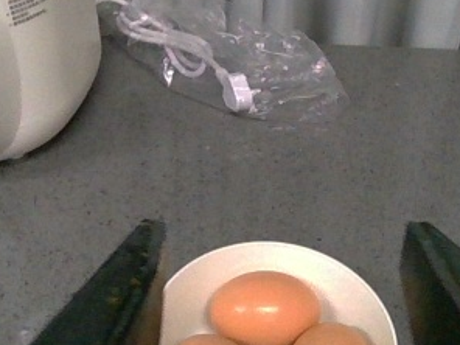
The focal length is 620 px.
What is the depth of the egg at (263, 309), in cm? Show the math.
Physical span ≈ 4.4 cm
Edge pixels: (233, 279), (294, 340)
Span in pixels = √((294 - 233)² + (340 - 279)²) = 86 px
Distance from the camera = focal length × physical span / span in pixels = 620 × 4.4 / 86 = 31.7 cm
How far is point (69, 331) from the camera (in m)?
0.073
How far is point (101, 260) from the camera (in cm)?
39.3
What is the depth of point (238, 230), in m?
0.418
